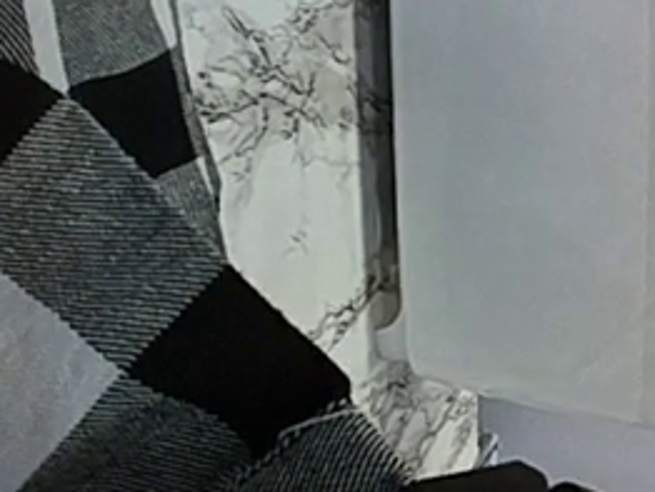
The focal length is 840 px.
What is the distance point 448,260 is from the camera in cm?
43.3

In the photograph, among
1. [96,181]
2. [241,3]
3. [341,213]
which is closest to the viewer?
[96,181]

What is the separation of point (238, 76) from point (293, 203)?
0.07 meters

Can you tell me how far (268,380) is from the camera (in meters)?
0.13

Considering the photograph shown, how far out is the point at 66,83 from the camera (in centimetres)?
24.1

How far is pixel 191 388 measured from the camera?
129mm

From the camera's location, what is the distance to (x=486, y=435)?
2.351ft

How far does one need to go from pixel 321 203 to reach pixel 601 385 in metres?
0.17

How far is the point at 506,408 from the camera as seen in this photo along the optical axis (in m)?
0.72

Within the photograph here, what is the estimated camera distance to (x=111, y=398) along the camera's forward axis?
131 millimetres

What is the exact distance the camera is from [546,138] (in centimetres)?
38.1

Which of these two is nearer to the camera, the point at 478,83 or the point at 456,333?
the point at 478,83

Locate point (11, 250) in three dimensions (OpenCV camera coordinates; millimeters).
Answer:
(-51, 1, 131)

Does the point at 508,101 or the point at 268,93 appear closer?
the point at 268,93

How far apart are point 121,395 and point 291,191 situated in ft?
0.84

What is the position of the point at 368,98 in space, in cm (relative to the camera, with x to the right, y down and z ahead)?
(2.2, -7.8, 44.3)

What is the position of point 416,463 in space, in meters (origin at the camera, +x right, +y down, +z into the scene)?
(0.057, 0.145, 0.547)

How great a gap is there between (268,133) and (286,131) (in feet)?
0.05

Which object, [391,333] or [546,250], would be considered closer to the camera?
[546,250]

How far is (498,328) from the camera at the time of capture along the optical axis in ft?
1.40

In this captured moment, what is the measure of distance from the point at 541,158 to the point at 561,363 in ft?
0.35

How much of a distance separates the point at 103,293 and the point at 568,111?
0.29 m

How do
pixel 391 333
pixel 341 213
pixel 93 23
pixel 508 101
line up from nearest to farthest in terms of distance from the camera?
pixel 93 23, pixel 508 101, pixel 341 213, pixel 391 333
